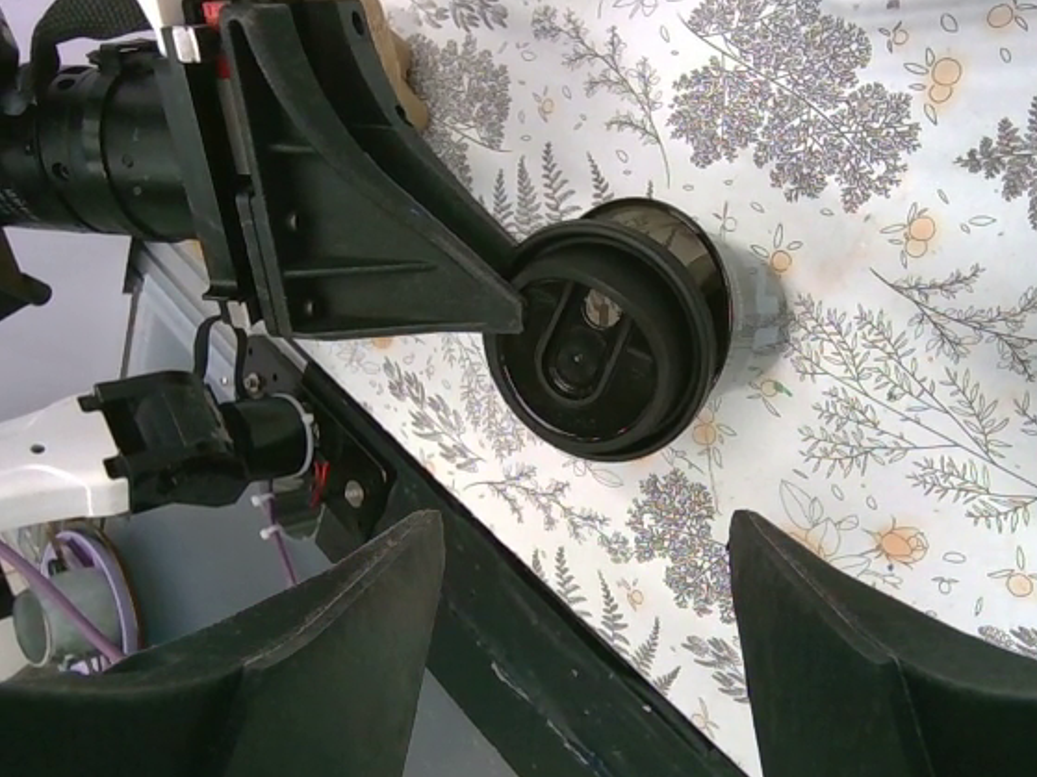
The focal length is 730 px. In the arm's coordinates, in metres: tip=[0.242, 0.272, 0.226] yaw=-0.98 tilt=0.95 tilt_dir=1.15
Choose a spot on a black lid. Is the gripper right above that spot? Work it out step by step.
Black lid: pixel (609, 369)
Going straight down, the gripper lands at: (876, 434)
Gap right in the picture ≈ -0.058 m
Gap up in the picture ≈ 0.029 m
Picture right, in the arm's axes = (cos(yaw), sin(yaw)) = (cos(-0.98), sin(-0.98)) = (0.557, -0.830)
Picture up, in the arm's axes = (-sin(yaw), cos(yaw)) = (0.830, 0.557)
Move = gap right × picture right + gap up × picture up = -0.058 × (0.557, -0.830) + 0.029 × (0.830, 0.557) = (-0.008, 0.064) m
Target = tip + move = (0.242, 0.272) + (-0.008, 0.064) = (0.234, 0.336) m
Length of the move = √((-0.008)² + 0.064²) = 0.064 m
Lined up (within 0.02 m)? 0.064 ≥ 0.02, so no
